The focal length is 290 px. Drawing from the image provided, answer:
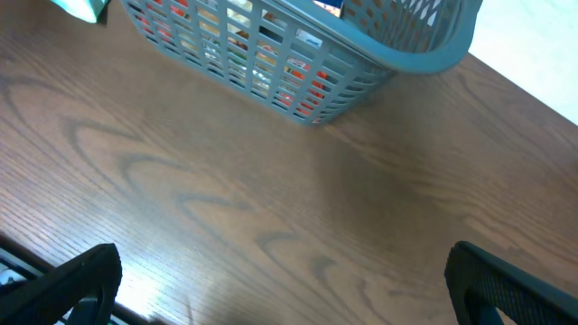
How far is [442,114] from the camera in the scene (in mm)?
572

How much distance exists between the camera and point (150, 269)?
40.5cm

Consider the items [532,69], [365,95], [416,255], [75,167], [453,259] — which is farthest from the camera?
[532,69]

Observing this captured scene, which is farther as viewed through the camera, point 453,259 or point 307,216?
point 307,216

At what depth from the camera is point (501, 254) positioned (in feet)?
1.71

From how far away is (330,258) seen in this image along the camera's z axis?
0.46 m

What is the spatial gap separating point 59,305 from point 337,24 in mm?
233

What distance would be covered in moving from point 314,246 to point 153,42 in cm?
40.6

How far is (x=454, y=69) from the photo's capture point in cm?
60.8

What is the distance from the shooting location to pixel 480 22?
0.57 metres

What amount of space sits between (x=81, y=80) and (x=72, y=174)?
147 mm

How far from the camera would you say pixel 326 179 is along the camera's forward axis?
48.9cm

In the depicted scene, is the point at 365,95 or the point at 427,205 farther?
the point at 427,205

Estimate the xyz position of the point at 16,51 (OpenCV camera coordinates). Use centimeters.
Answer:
(-40.7, -16.6, 43.8)

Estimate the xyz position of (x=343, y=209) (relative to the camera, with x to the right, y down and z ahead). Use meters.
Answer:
(0.094, 0.080, 0.481)

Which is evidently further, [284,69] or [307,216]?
[307,216]

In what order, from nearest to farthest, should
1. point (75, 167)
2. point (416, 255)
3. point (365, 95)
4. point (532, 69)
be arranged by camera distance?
1. point (365, 95)
2. point (75, 167)
3. point (416, 255)
4. point (532, 69)

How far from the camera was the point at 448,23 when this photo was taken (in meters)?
0.27

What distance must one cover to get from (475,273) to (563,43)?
676mm

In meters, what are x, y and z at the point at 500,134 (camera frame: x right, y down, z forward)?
(0.436, -0.053, 0.590)

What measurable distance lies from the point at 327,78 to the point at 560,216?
22.84 inches

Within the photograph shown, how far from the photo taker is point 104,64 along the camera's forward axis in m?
0.46

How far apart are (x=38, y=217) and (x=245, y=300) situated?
0.999ft
